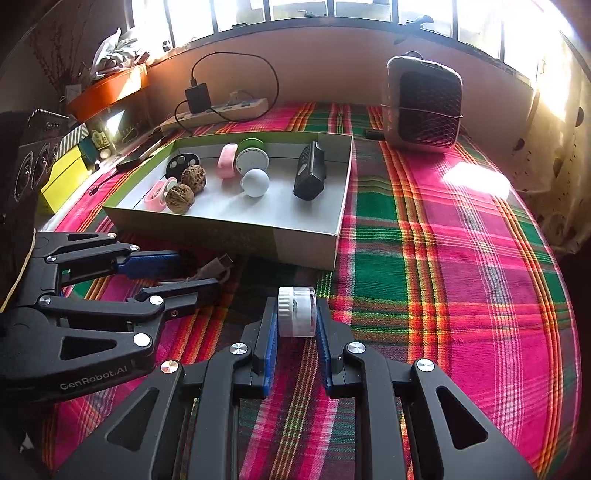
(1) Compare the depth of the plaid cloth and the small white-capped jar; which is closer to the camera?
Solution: The small white-capped jar
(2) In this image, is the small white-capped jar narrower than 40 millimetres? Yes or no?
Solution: Yes
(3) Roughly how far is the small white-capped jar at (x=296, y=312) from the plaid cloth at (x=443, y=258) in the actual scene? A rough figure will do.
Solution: Around 124 millimetres
